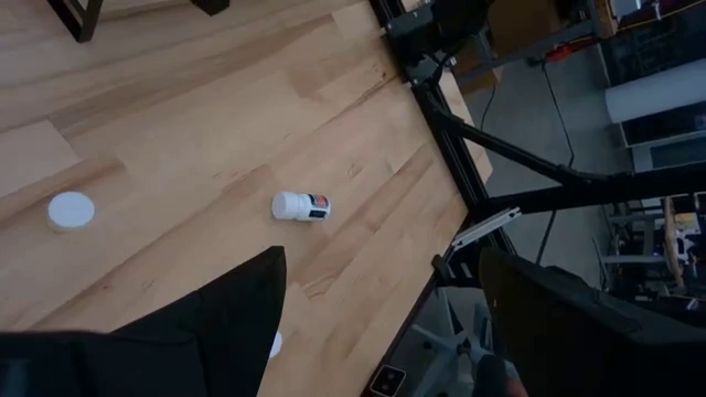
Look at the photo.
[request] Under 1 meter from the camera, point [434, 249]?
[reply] yes
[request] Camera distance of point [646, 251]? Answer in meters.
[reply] 4.489
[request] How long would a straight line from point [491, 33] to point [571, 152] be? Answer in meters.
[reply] 2.869
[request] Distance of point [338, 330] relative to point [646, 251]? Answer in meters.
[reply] 5.488
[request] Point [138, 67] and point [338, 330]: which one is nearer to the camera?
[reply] point [138, 67]
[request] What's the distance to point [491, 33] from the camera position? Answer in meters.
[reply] 2.225
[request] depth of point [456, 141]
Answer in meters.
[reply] 0.760
